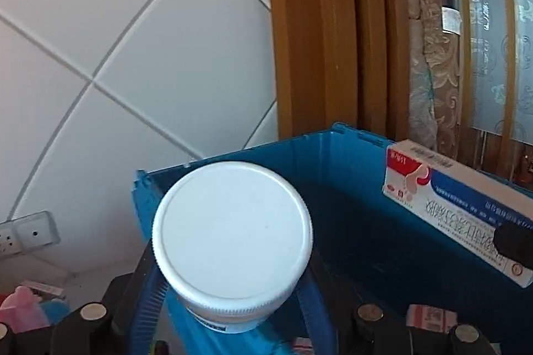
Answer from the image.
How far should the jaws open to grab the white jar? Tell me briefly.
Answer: Just about 1.7 inches.
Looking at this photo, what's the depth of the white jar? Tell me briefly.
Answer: About 3.5 inches.
